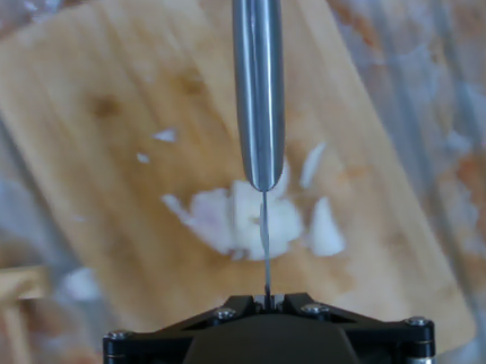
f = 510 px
Query: please estimate depth for the small whitish onion at pixel column 326, row 239
(in inches) No need to be exact. Number only.
Result: 14
